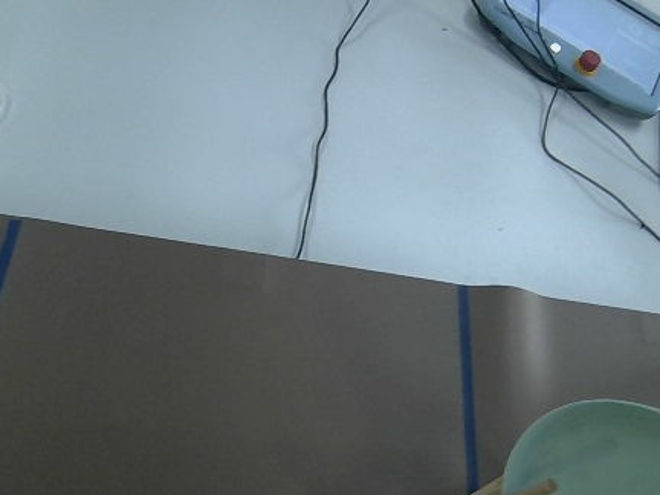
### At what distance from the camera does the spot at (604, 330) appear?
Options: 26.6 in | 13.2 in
26.6 in

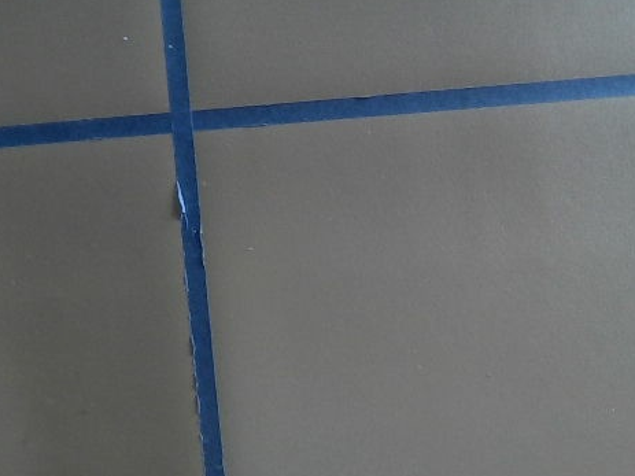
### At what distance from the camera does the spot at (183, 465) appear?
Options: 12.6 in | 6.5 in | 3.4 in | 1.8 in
12.6 in

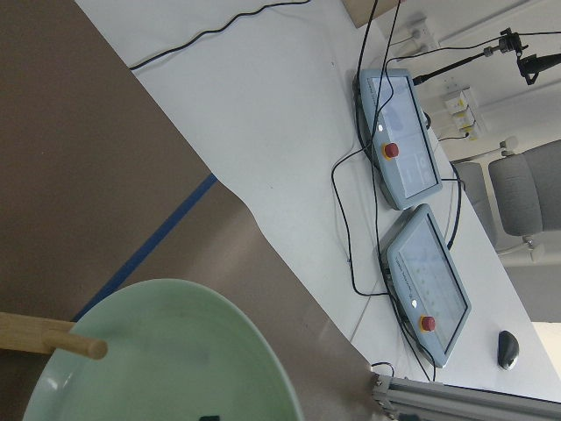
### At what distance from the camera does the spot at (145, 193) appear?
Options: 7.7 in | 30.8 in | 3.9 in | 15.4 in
15.4 in

